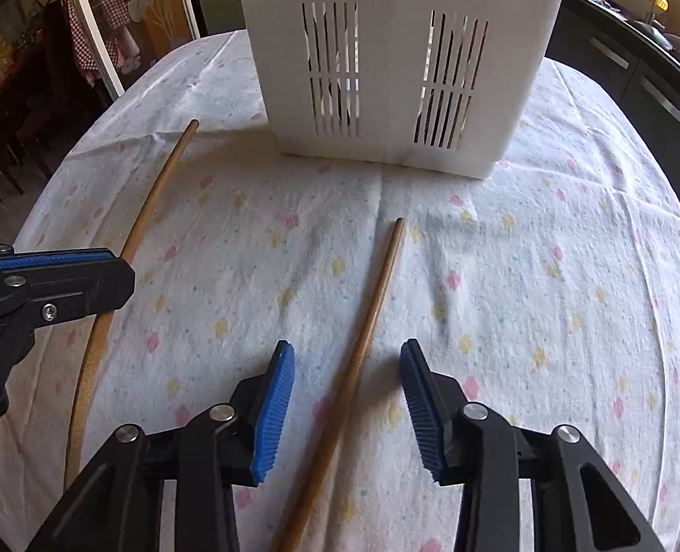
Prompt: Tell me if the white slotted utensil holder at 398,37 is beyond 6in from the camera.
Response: No

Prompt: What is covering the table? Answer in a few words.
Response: A white cloth with small coloured spots

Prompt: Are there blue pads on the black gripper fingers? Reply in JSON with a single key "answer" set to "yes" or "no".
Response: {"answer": "yes"}

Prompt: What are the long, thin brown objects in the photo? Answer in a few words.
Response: Wooden sticks

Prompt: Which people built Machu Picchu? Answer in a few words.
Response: The Inca

